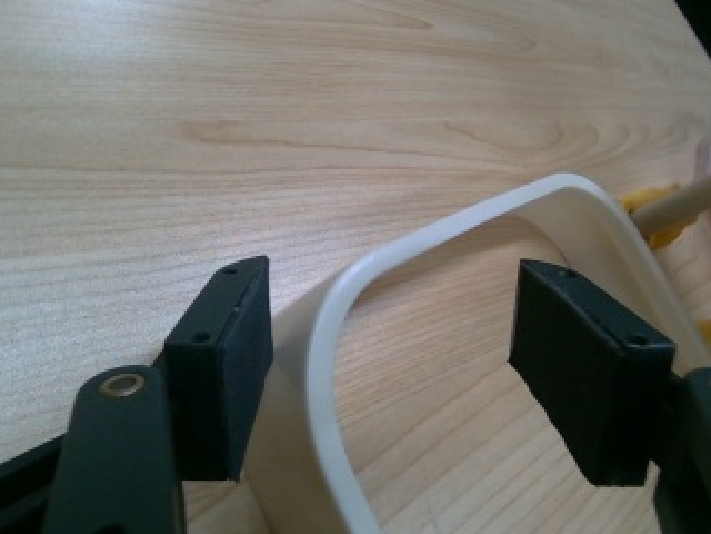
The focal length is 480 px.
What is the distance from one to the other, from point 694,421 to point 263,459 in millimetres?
76

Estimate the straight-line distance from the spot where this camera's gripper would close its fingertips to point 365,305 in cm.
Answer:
3.5

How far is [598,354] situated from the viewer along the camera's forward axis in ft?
0.237

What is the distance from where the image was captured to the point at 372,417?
13.4cm

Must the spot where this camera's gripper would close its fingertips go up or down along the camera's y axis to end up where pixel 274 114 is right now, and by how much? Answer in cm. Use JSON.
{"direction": "up", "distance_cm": 5.7}

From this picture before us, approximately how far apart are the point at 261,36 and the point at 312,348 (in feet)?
0.416

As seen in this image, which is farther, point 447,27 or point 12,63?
point 447,27

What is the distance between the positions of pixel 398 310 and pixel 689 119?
0.401m

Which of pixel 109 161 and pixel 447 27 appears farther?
pixel 447 27

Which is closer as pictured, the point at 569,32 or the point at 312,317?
the point at 312,317

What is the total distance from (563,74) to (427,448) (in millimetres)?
257

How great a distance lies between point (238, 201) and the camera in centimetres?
13.7

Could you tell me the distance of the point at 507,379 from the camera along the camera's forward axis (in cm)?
17.0

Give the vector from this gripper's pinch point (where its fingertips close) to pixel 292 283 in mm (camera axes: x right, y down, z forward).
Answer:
(-26, -3, 23)

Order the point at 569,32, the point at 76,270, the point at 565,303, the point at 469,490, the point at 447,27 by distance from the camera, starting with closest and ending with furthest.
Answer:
the point at 565,303 → the point at 76,270 → the point at 469,490 → the point at 447,27 → the point at 569,32

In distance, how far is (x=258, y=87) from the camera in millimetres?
158

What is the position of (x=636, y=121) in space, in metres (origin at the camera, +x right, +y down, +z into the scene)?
(0.198, -0.102, 0.339)

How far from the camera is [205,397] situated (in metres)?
0.066

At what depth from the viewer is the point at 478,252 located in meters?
0.187

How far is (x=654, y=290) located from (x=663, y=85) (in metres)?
0.299

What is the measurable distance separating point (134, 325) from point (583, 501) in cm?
15.8

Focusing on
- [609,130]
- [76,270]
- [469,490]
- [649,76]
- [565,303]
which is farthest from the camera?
[649,76]

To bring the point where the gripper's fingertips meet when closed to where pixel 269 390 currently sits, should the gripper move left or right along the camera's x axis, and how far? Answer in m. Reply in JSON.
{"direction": "left", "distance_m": 0.025}

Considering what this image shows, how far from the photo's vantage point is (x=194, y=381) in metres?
0.065

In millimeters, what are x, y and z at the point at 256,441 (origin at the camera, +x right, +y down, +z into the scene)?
(-19, 34, 93)

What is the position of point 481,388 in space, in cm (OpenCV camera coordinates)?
(4.2, 4.0, 16.1)

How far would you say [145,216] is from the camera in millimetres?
120
